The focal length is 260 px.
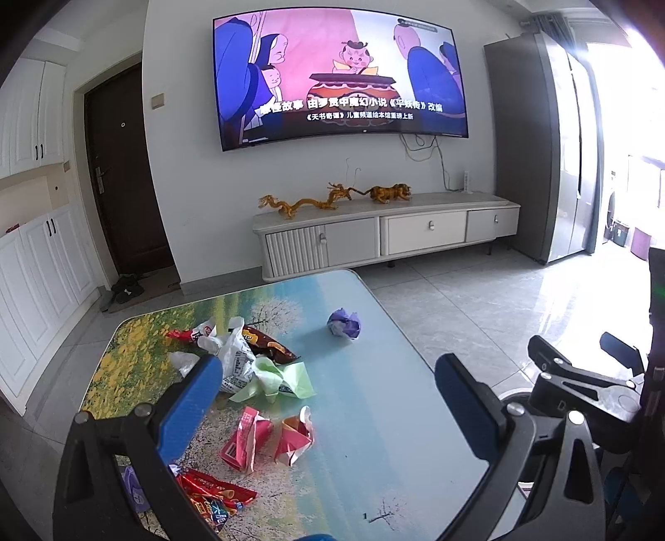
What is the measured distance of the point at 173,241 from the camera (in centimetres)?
135.5

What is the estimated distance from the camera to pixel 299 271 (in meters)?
1.30

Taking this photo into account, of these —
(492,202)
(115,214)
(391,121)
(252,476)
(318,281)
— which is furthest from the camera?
(115,214)

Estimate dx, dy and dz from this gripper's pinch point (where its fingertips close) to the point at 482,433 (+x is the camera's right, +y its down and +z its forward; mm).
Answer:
(49, 14, -70)

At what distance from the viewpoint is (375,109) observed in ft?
3.87

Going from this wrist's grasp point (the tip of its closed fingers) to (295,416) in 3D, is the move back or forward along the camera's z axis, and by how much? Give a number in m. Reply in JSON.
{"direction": "forward", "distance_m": 0.106}

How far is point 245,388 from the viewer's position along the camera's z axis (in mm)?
255

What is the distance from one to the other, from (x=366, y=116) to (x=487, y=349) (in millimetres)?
1304

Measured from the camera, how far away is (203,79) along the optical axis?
95.5 cm

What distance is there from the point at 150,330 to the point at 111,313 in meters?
1.59

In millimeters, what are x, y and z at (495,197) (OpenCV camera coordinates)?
(1238, -619, 1535)

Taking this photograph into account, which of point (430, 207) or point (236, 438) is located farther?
point (430, 207)

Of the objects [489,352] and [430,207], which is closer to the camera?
[489,352]

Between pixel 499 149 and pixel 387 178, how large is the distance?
105.8 cm

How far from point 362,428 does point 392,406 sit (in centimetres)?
4.5

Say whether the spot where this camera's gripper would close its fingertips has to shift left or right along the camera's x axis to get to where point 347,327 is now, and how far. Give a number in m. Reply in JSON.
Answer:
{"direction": "right", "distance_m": 0.025}

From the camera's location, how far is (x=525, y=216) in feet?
4.72

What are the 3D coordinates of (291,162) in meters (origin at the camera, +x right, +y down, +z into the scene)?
(-0.204, -0.643, 1.283)

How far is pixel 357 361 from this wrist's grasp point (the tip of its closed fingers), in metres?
0.22

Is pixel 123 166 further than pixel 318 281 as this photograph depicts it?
Yes

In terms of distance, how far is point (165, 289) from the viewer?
1.59 meters

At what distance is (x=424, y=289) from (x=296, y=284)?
95.6cm

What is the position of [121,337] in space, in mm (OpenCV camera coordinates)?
(-454, 125, 413)

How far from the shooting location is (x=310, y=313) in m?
0.44

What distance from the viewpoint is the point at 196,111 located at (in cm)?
103.6

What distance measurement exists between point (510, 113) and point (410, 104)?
0.89m

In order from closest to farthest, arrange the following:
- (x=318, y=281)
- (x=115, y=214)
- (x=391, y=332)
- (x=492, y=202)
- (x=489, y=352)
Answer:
(x=391, y=332) < (x=318, y=281) < (x=489, y=352) < (x=492, y=202) < (x=115, y=214)
